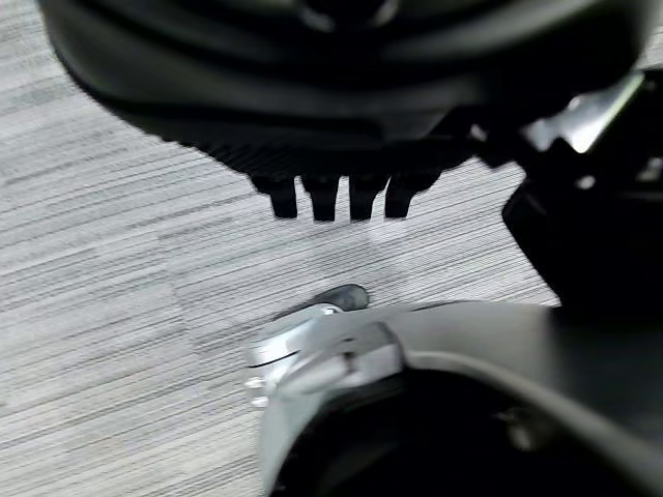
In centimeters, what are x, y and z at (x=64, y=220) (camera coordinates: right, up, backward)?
(-48.8, 7.1, -53.7)

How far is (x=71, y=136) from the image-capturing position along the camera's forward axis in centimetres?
54.2

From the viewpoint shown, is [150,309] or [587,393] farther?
[150,309]

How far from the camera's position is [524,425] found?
106mm

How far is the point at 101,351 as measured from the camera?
539mm

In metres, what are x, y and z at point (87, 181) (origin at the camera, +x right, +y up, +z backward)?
(-0.454, 0.139, -0.544)

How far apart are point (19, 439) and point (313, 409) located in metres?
0.673

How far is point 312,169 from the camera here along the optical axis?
6.5 cm

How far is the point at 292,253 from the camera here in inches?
23.55

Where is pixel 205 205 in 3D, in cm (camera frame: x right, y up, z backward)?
(-26.1, 10.2, -57.6)

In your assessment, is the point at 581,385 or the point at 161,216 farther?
the point at 161,216

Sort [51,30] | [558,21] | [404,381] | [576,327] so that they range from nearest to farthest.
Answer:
[51,30] < [558,21] < [576,327] < [404,381]

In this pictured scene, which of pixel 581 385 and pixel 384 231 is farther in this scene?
pixel 384 231

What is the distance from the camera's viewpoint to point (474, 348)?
136 millimetres

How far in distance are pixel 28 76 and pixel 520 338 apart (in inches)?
32.69

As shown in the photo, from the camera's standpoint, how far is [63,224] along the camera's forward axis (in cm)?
53.7

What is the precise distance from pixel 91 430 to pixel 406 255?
644 millimetres

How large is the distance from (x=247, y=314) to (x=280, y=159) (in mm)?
558

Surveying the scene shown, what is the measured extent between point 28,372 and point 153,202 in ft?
1.161

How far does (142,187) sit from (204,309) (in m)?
0.244

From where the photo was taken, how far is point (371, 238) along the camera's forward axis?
620mm

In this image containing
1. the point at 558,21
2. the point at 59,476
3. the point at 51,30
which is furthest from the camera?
the point at 59,476

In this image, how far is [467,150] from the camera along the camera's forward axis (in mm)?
62
